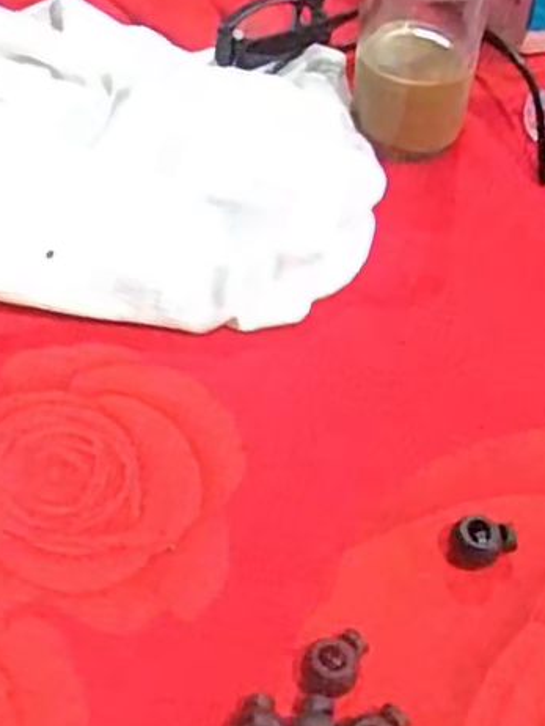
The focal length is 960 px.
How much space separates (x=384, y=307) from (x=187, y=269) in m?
0.073

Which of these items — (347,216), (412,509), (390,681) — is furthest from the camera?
(347,216)

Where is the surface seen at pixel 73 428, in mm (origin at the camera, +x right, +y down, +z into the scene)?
(-65, 22, 319)

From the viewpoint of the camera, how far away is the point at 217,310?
34.2 centimetres

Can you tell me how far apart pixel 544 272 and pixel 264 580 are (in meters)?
0.169

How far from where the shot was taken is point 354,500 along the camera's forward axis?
0.984 feet

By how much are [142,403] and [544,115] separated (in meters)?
0.223

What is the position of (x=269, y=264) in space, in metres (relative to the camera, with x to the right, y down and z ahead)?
(-0.001, -0.035, 0.343)

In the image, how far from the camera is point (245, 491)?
0.995 ft

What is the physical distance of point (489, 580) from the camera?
0.924 feet

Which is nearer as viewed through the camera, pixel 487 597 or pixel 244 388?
pixel 487 597

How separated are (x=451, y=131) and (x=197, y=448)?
18.0 centimetres

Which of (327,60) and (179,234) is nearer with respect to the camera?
(179,234)

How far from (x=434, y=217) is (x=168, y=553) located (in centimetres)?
17.7

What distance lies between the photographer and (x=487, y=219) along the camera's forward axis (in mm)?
385

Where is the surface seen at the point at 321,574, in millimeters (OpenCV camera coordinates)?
(15, 63, 284)

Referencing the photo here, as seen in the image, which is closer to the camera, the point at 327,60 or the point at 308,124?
the point at 308,124

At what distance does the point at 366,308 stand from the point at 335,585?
0.372ft

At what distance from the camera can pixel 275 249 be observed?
1.129 ft

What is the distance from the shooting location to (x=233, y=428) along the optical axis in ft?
1.044

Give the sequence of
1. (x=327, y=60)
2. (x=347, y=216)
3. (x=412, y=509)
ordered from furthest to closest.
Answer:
(x=327, y=60) → (x=347, y=216) → (x=412, y=509)

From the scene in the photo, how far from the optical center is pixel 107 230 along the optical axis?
13.83 inches

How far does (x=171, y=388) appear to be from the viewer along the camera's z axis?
330 millimetres
